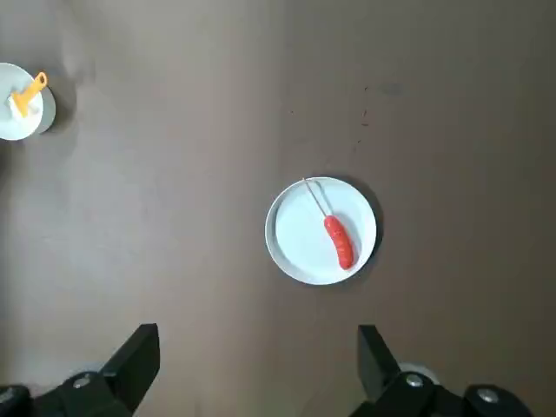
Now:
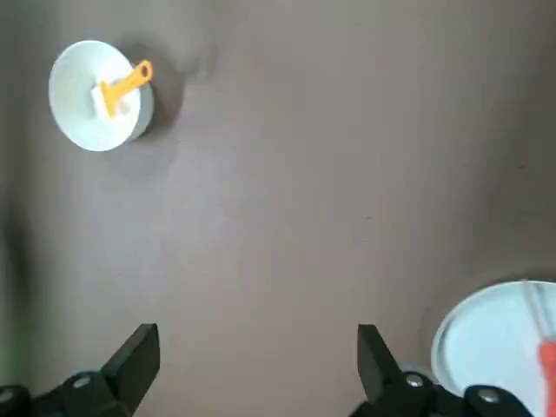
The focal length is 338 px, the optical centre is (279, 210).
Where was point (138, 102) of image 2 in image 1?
[42, 103]
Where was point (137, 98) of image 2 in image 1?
[41, 100]
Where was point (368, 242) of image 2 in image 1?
[214, 177]
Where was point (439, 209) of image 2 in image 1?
[251, 148]
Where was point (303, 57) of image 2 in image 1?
[151, 63]
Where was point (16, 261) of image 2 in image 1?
out of view
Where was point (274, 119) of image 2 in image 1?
[140, 105]
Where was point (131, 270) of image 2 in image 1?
[55, 231]
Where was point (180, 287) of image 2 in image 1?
[93, 236]
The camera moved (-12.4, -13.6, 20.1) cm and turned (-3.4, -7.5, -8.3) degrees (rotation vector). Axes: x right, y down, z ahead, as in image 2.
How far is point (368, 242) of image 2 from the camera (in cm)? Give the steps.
In image 1: (214, 177)
Lens distortion: small
Corrected for the turn = (214, 177) rotated by (3.4, 7.5, 8.3) degrees = (265, 151)
Disparity in x = 265 − 368 = -103 px
Pixels from centre = 265 − 279 = -14 px
Depth = (focal length × move right − pixels from centre × move ahead) ÷ disparity = (338 × (-12.4) − (-14) × 20.1) ÷ (-103) = (-4191.2 − (-281.4)) ÷ (-103) = -3909.8 ÷ (-103) = 38.0 cm
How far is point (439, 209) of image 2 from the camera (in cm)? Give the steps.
In image 1: (251, 148)
Lens distortion: small
Corrected for the turn = (251, 148) rotated by (3.4, 7.5, 8.3) degrees = (306, 127)
Disparity in x = 306 − 439 = -133 px
Pixels from centre = 306 − 279 = 27 px
Depth = (focal length × move right − pixels from centre × move ahead) ÷ disparity = (338 × (-12.4) − 27 × 20.1) ÷ (-133) = (-4191.2 − 542.7) ÷ (-133) = -4733.9 ÷ (-133) = 35.6 cm
